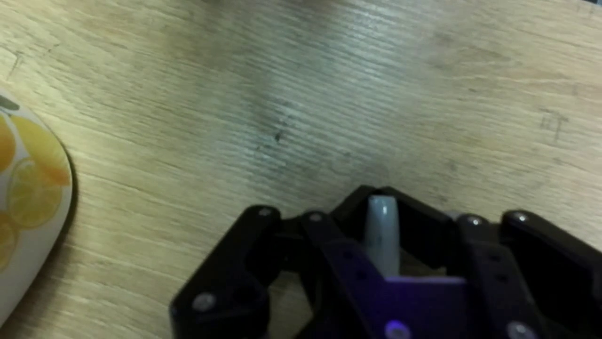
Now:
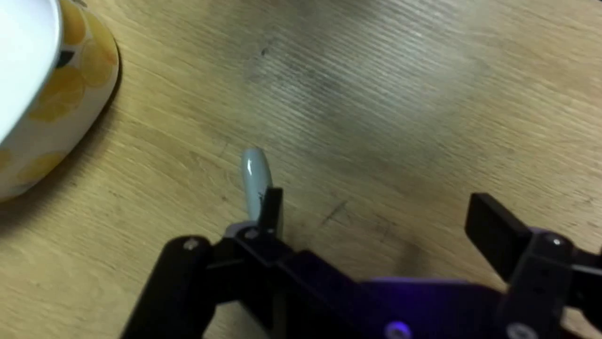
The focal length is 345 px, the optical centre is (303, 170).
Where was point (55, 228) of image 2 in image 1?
out of view
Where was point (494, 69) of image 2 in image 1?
[575, 121]
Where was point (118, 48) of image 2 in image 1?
[70, 157]
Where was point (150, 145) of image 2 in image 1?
[129, 293]
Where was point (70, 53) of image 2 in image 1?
out of view
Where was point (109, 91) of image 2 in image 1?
[60, 222]
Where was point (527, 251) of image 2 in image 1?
on the gripper
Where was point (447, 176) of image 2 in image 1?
hidden
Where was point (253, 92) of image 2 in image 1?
[272, 193]
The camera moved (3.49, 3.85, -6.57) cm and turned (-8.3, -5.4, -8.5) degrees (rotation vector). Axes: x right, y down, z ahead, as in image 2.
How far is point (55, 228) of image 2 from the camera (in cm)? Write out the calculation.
Match in image 1: out of view, so can't triangulate
Depth by eye: about 24.3 cm
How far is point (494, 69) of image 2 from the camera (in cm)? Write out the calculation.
Match in image 1: (575, 121)
Lens distortion: small
Without the rotation = (575, 121) rotated by (8.3, 5.4, 8.5) degrees = (649, 111)
Parallax in x = 649 - 494 = 155 px
Pixels from centre = 649 - 303 = 346 px
Depth = (focal length * move right - pixels from centre * move ahead) / parallax = (345 * 3.49 - 346 * (-6.57)) / 155 = (1204.05 - (-2273.22)) / 155 = 3477.27 / 155 = 22.4 cm
